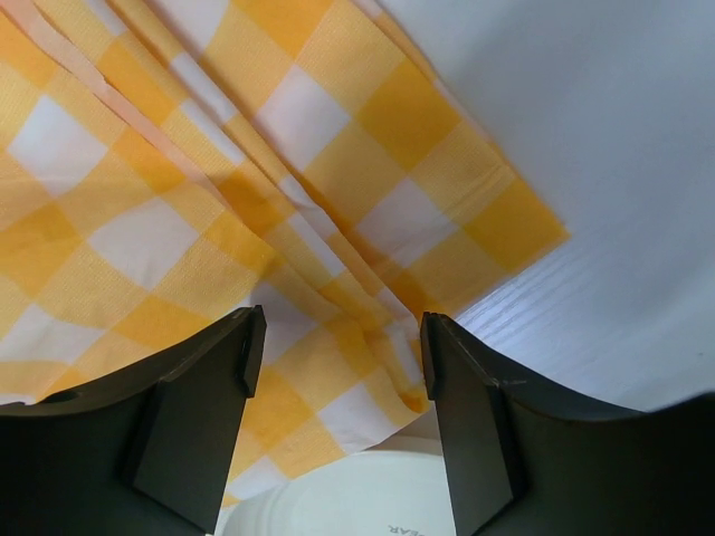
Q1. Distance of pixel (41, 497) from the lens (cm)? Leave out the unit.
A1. 5.7

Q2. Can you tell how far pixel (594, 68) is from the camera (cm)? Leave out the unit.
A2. 12.8

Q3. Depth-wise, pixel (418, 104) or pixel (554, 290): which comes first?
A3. pixel (418, 104)

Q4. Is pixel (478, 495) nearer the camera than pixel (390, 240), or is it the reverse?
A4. pixel (478, 495)

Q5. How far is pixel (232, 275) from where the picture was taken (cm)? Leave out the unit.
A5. 14.2

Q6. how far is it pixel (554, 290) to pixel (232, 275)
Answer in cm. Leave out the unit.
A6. 11.3

